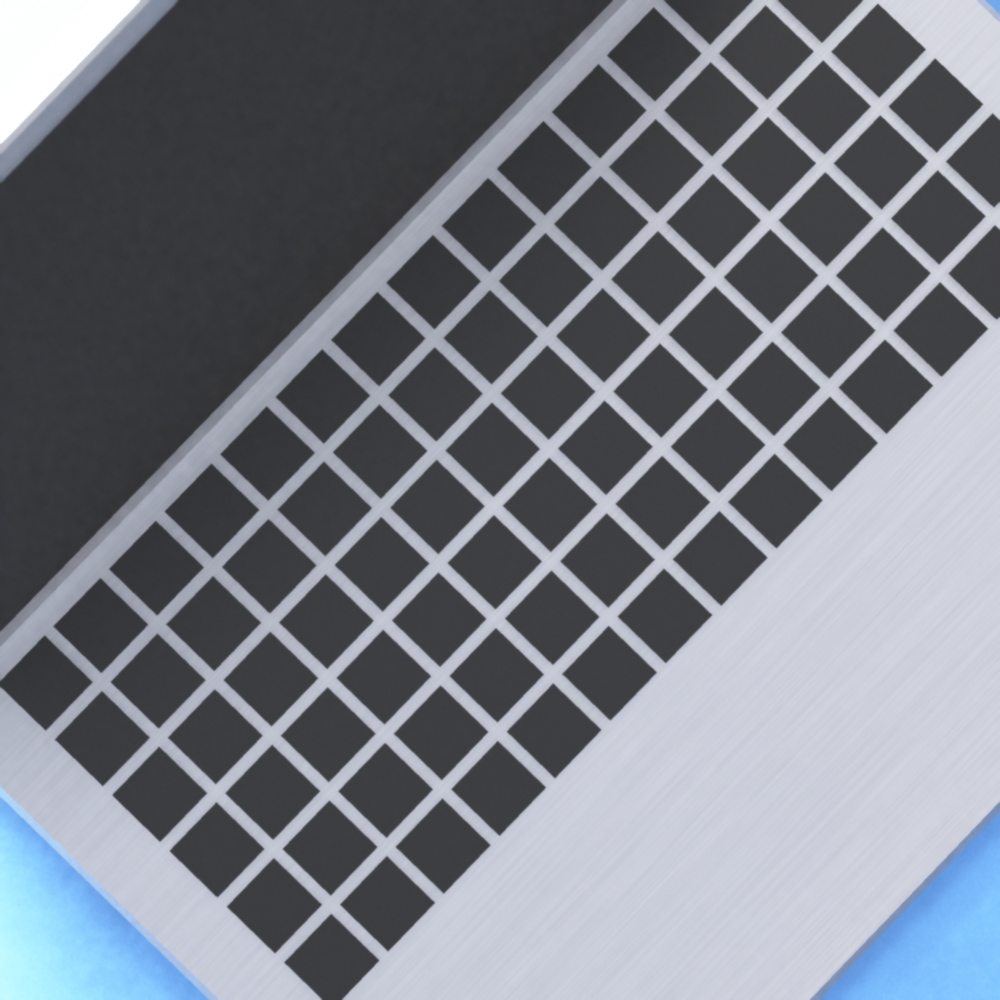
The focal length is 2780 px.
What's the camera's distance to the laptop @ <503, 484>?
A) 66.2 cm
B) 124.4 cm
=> A
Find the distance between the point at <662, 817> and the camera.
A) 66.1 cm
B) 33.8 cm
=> A
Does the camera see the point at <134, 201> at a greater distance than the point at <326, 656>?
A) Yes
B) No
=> B
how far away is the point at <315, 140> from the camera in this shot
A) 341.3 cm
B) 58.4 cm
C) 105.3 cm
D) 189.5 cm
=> B
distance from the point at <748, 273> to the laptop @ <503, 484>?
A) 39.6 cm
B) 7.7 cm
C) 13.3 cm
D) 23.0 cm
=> B
